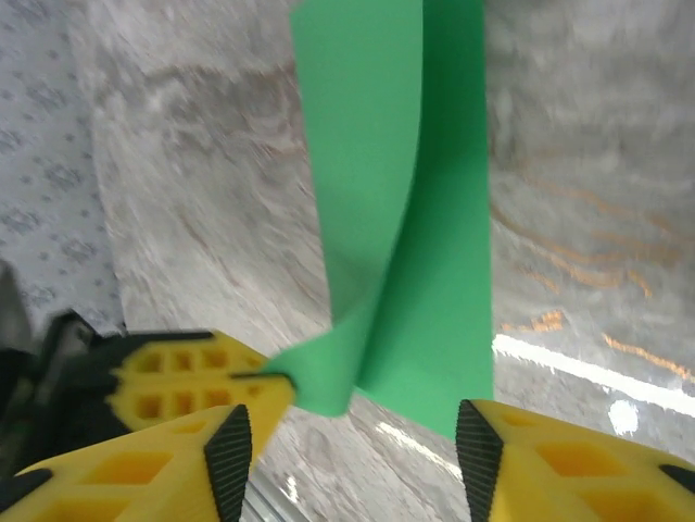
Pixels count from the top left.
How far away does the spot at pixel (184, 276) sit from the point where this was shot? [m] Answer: 0.404m
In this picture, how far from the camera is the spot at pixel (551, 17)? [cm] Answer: 11.9cm
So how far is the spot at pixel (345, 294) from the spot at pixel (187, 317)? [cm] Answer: 26.1cm
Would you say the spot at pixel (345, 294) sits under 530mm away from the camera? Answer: Yes
